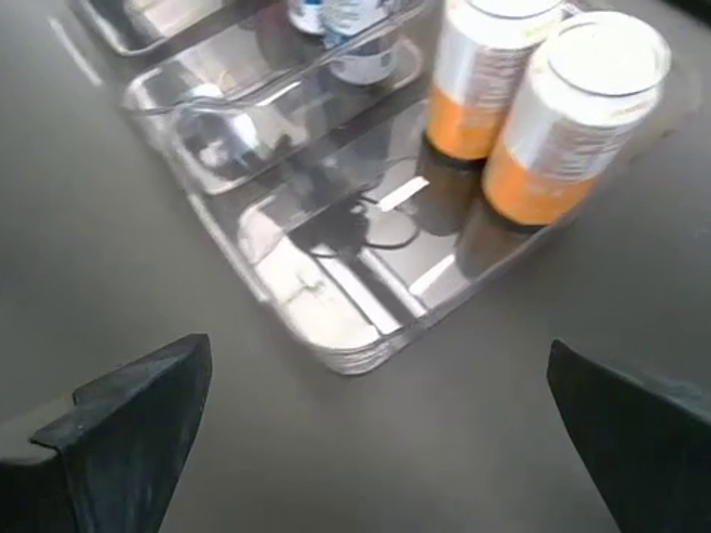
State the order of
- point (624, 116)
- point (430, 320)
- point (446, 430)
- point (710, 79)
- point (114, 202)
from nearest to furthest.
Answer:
1. point (624, 116)
2. point (446, 430)
3. point (430, 320)
4. point (114, 202)
5. point (710, 79)

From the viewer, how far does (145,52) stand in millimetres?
417

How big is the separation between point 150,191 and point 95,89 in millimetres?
127

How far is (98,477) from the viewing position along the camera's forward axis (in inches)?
2.52

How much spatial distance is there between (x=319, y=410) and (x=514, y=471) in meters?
0.121

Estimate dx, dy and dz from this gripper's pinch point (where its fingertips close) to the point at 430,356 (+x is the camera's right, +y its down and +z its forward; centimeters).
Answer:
(4.1, 3.9, 20.2)

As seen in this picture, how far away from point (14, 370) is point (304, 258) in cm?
20.7

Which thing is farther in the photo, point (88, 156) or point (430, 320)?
point (88, 156)

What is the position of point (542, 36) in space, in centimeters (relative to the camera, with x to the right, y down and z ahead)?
(10.2, -12.5, 26.4)

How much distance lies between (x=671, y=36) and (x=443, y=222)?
11.02 inches

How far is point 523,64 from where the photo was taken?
276 mm

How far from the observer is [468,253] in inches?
13.38

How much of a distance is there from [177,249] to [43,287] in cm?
9.8

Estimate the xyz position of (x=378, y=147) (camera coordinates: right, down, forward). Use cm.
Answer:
(1.7, -9.3, 37.7)

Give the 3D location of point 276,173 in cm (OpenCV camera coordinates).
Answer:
(-6.1, -7.1, 36.8)

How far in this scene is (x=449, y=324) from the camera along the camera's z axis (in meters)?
0.320

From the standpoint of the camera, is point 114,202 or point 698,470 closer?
point 698,470

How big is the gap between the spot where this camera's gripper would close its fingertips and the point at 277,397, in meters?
0.210

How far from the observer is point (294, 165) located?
0.371 m

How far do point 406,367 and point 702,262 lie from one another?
218 millimetres

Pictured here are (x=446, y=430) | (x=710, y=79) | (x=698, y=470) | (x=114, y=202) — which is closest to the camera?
(x=698, y=470)

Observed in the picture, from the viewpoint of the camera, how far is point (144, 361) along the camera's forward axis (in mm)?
87

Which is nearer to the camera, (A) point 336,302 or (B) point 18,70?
(A) point 336,302

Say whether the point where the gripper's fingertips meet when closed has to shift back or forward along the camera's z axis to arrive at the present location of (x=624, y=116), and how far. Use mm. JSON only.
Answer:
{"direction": "forward", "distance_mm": 129}

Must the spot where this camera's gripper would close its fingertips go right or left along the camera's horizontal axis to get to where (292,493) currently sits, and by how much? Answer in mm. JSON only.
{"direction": "left", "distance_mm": 44}

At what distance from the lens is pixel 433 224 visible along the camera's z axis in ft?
1.145

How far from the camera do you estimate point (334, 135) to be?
382 mm
